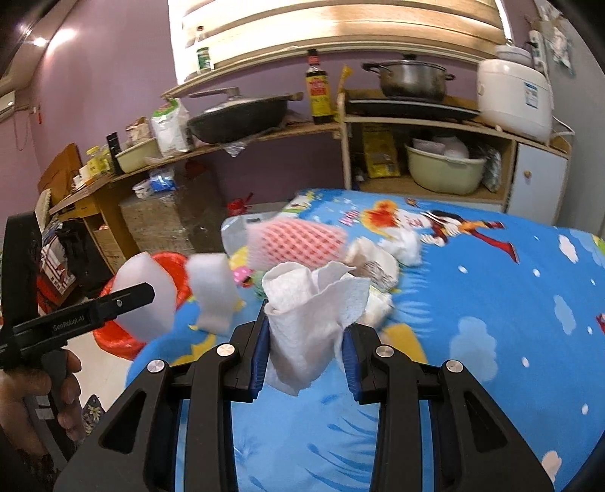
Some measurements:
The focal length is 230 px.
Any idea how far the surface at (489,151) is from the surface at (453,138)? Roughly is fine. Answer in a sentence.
I get 13 cm.
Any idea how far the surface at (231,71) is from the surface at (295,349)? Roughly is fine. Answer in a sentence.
I get 98 cm.
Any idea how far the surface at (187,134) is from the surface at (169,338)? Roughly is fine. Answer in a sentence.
I get 66 cm.
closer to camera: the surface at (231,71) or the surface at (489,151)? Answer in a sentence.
The surface at (489,151) is closer to the camera.
